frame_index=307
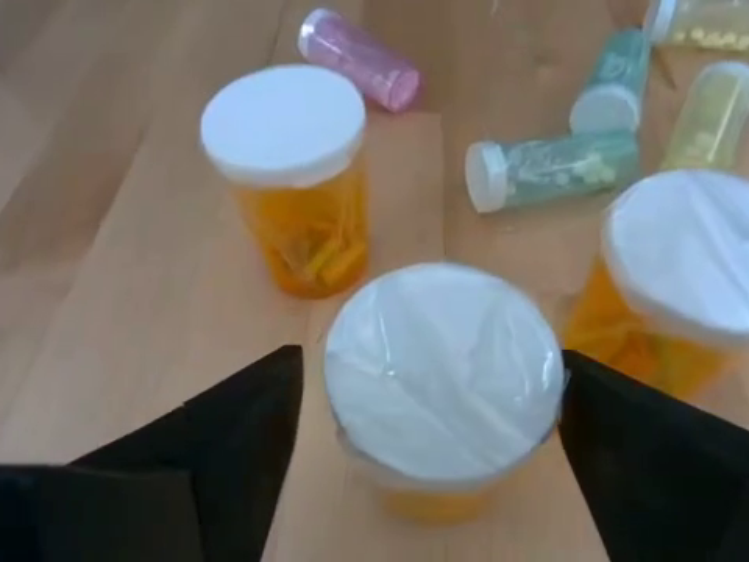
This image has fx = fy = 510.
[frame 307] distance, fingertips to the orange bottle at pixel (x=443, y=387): 1.6 centimetres
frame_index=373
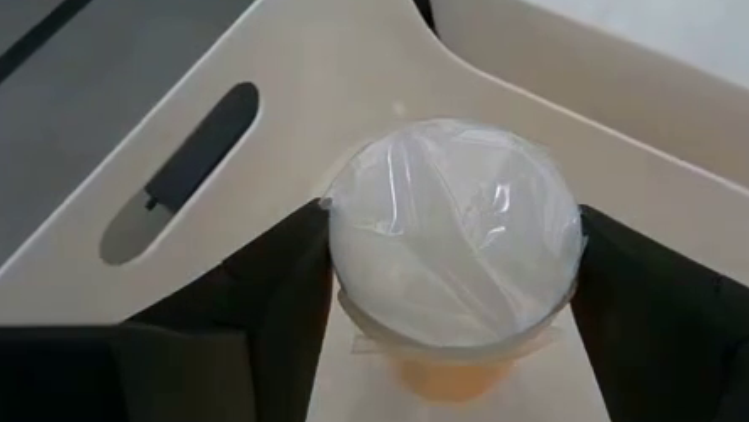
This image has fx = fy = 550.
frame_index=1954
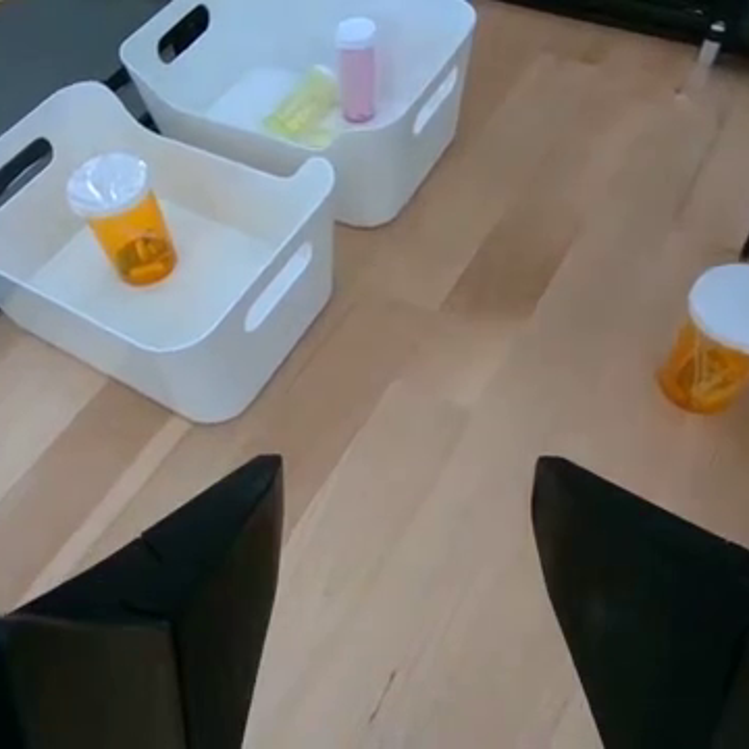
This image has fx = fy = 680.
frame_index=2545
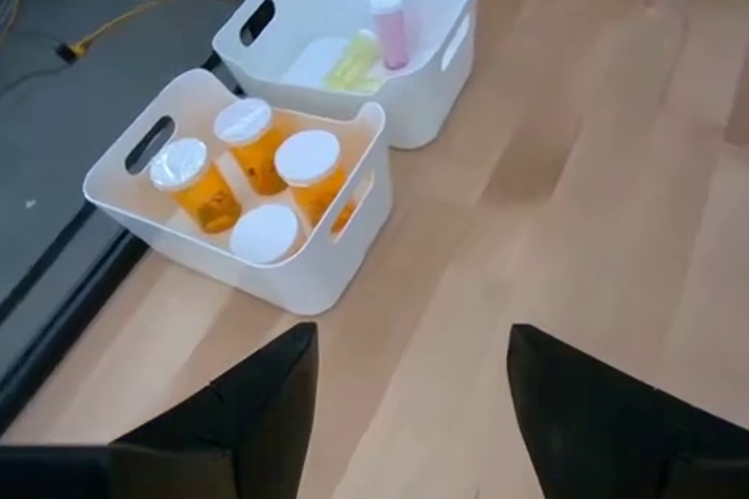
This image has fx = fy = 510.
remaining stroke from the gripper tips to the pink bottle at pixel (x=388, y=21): 38.6 centimetres
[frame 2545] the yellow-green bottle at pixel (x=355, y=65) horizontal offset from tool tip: left by 2.2 centimetres
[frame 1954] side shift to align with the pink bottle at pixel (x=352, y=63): left by 0.7 centimetres
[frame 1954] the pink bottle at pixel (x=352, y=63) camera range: 44.5 centimetres
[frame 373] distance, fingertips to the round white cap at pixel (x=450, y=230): 1.8 centimetres
